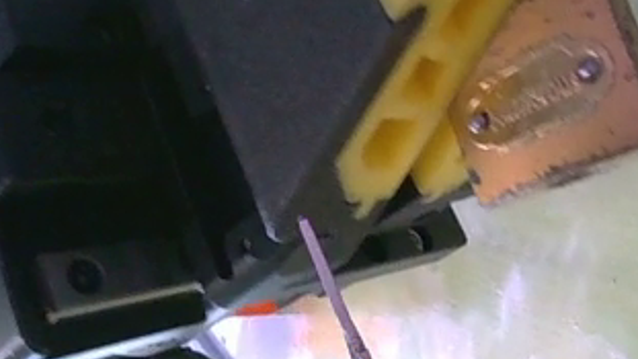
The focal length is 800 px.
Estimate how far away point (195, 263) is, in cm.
12.8
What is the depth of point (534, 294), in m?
0.22
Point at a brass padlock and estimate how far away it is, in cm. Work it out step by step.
Position in the image: (567, 93)
Opposite edges: (515, 7), (582, 174)
Size in the image = √((582 - 515)² + (174 - 7)²) = 180 px
Real size ≈ 2.5 cm
Distance = focal length · real size / size in the image = 800 · 2.5 / 180 = 11.1 cm
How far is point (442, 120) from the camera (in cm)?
12.2
